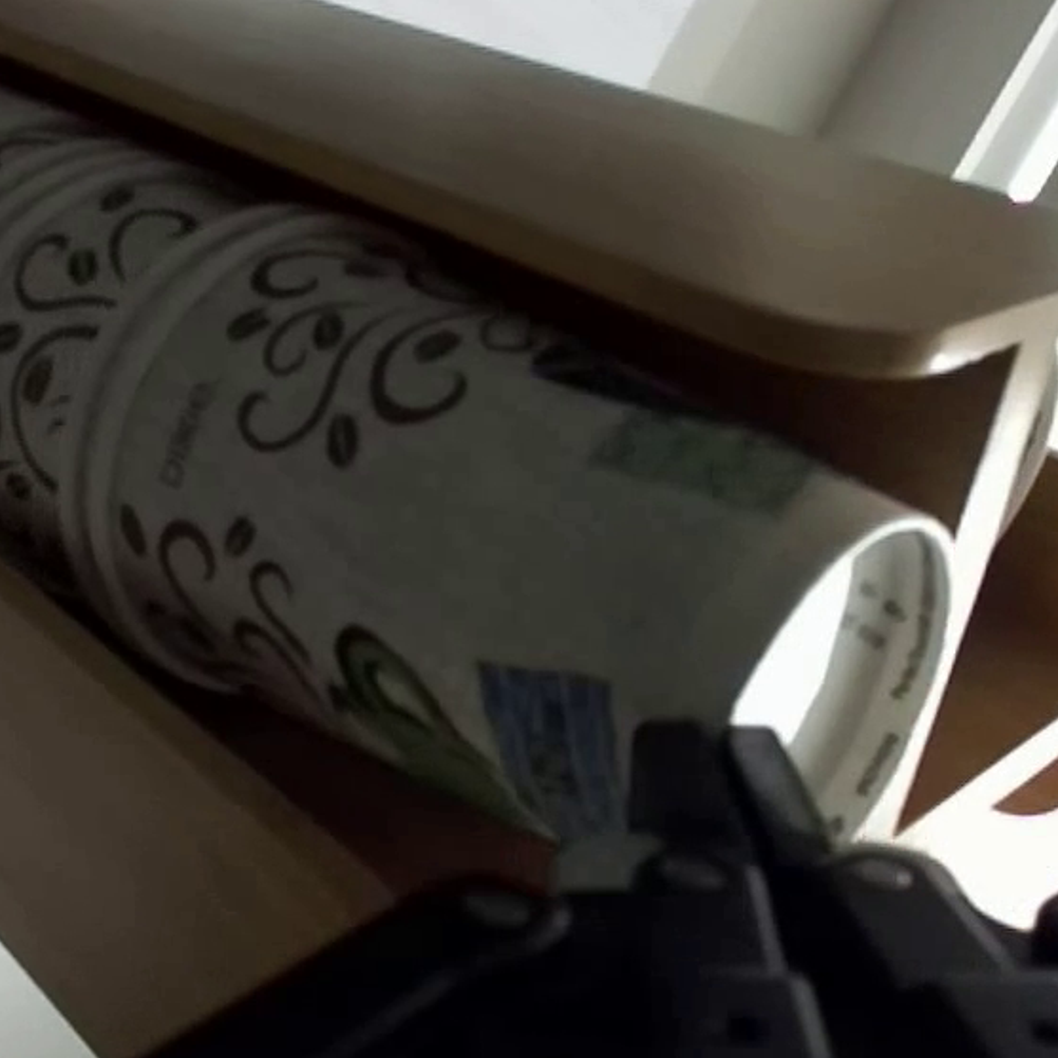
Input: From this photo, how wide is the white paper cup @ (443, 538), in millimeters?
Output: 67mm
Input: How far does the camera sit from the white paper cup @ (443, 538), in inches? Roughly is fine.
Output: 8in
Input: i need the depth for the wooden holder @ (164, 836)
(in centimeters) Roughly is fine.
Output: 22cm
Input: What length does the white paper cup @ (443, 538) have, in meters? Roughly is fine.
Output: 0.14m
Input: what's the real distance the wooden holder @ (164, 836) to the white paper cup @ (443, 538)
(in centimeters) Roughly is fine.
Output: 7cm
